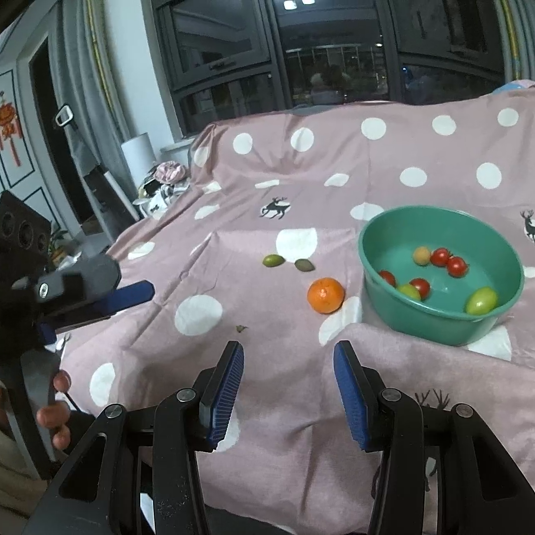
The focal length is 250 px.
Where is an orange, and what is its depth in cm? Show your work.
Location: (324, 295)
Endpoints: (306, 296), (345, 296)
Span in the image = 345 − 306 = 39 px
Physical span ≈ 4.6 cm
Depth = focal length × physical span / span in the image = 250 × 4.6 / 39 = 29.5 cm
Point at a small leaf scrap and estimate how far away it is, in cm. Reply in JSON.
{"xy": [240, 328], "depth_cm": 31.4}
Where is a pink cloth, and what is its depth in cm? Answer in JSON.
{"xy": [415, 164], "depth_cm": 54.2}
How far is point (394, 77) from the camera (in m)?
0.860
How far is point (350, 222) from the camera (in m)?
0.464
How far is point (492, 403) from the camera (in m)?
0.170
